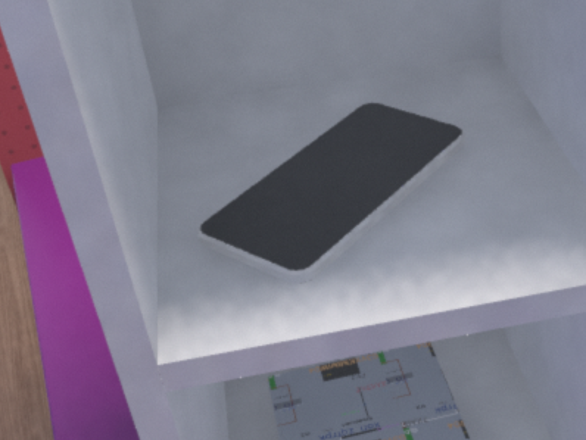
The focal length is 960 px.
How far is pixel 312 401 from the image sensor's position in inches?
28.56

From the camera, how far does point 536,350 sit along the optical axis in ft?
2.271

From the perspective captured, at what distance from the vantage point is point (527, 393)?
0.733 metres

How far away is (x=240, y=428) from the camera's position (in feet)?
2.453

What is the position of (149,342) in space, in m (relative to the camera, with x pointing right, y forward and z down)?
(-0.063, 0.440, 0.055)

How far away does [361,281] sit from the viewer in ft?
1.565

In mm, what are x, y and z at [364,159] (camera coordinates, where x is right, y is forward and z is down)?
(41, 552, -35)

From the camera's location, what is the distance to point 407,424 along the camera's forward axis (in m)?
0.693

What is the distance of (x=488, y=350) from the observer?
0.776 meters

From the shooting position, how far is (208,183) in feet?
1.862

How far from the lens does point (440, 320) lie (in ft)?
1.490
